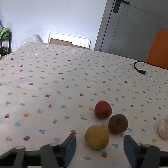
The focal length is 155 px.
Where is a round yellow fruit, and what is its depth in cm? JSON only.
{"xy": [96, 137], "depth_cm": 16.1}
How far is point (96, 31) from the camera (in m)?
1.532
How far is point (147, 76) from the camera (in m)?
0.416
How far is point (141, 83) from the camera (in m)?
0.359
